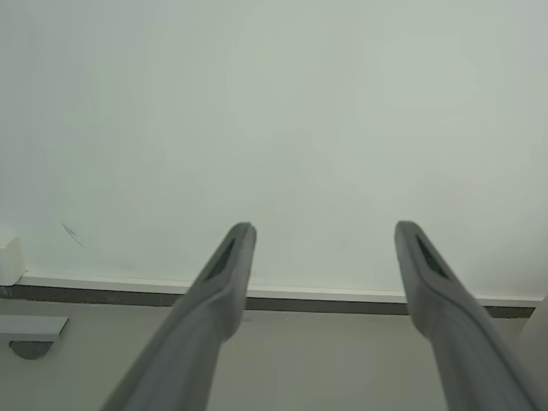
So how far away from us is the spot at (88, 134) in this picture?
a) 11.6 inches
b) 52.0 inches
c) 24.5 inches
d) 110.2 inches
c)
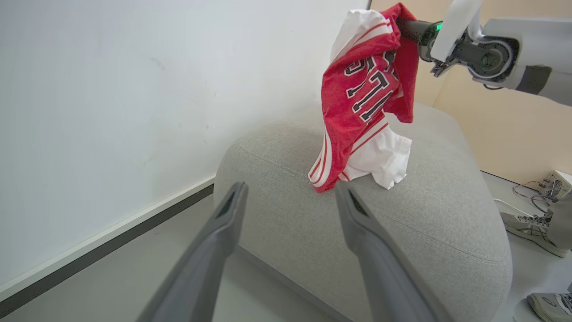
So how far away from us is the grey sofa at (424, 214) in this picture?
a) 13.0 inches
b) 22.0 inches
a)
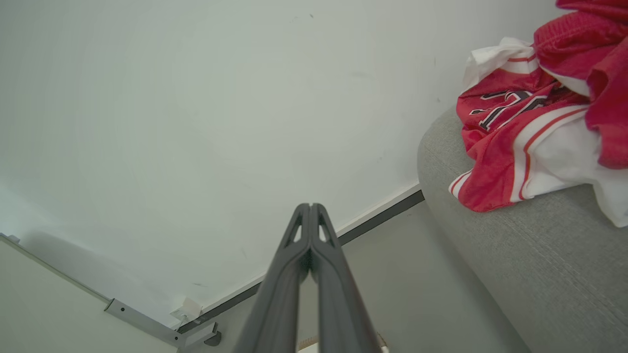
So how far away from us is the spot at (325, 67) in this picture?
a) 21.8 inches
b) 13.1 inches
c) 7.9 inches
a)
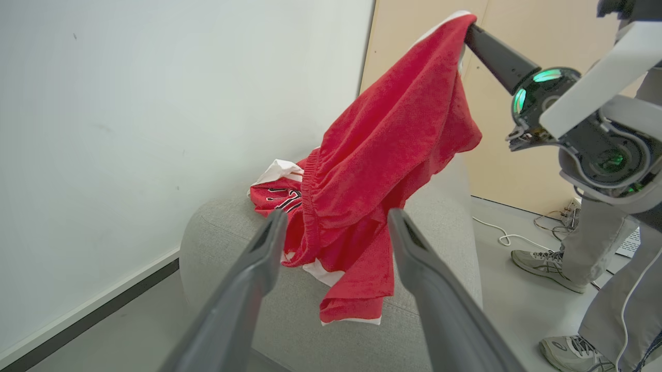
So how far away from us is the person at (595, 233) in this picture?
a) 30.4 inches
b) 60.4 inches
a)
